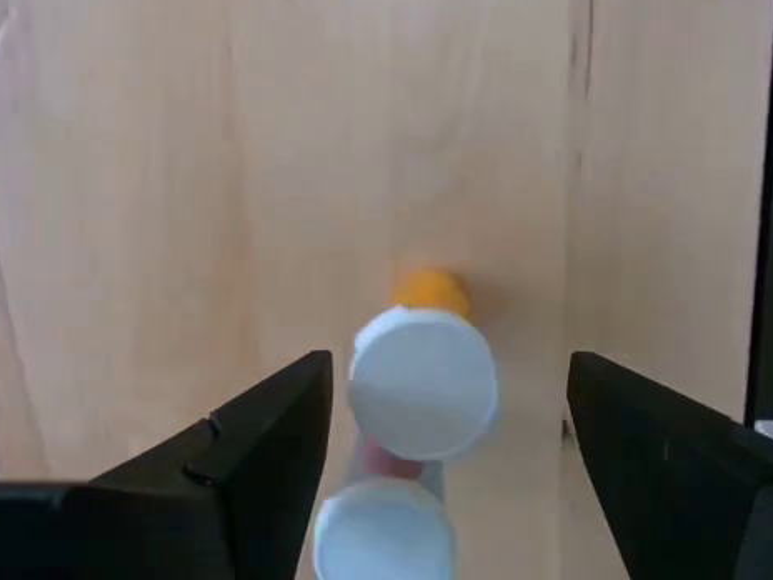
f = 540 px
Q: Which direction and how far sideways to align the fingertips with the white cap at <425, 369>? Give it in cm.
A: 0.8cm left
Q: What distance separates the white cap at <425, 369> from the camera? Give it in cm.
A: Approximately 9.2cm
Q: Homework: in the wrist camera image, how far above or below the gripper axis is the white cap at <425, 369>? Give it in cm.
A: 1.0cm up
